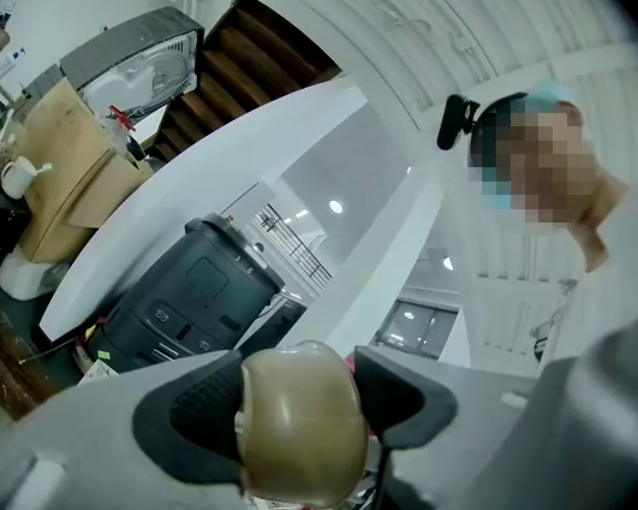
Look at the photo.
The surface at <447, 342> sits 4.63m from the camera.
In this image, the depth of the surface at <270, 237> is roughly 5.40m.
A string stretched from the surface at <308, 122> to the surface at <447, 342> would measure 6.37m.
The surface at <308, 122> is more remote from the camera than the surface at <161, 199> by 0.69m.
